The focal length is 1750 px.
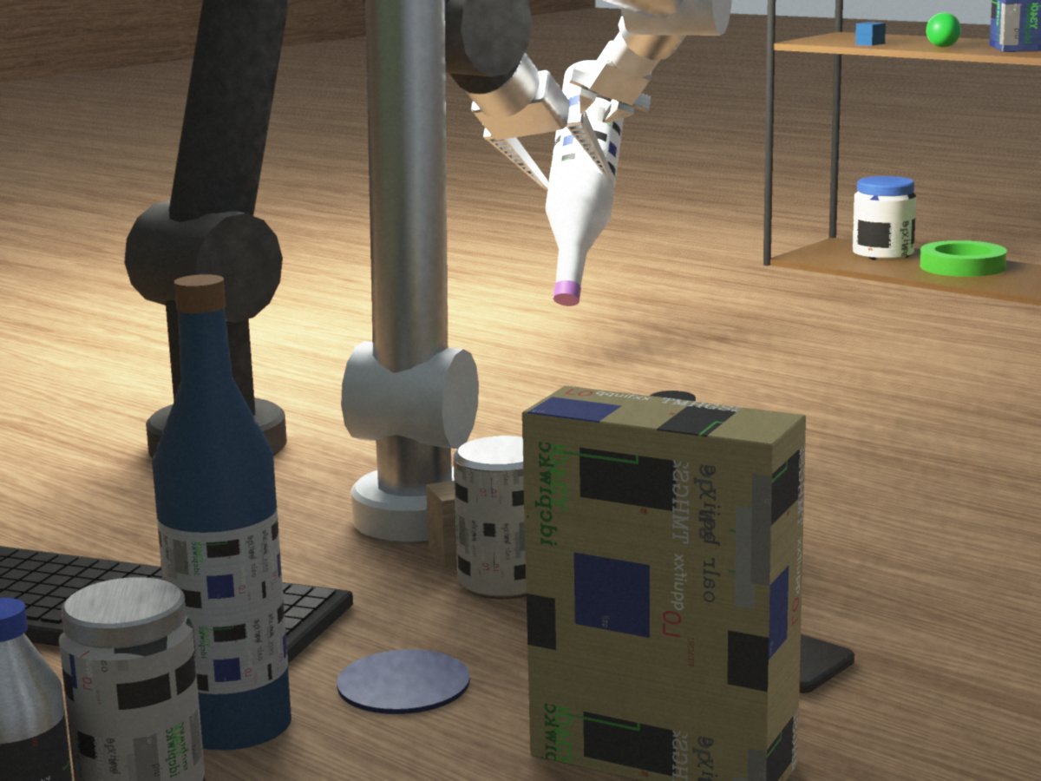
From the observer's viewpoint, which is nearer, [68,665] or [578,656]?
[68,665]

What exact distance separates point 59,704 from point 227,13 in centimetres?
82.0

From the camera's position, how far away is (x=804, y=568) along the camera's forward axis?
1.389 meters

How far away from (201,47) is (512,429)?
0.474 metres

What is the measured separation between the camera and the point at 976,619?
129.1 centimetres

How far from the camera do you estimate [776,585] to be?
1011 mm

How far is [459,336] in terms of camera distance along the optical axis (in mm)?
2092

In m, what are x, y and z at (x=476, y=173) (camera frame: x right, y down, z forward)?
(-0.079, -0.391, 3.167)

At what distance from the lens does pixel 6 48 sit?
185.27 inches

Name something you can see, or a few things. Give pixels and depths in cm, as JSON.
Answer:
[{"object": "coaster", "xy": [402, 681], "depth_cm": 120.6}, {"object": "can", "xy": [490, 517], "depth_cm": 132.4}]

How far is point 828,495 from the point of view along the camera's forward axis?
5.068 ft

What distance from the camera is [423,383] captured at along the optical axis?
1429 millimetres

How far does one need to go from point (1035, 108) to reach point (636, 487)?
3022 millimetres

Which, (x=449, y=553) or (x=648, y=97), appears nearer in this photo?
(x=449, y=553)

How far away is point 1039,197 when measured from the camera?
9.283ft

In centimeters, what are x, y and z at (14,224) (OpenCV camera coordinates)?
(-81.4, -26.7, 282.0)

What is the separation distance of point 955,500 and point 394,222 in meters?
0.546
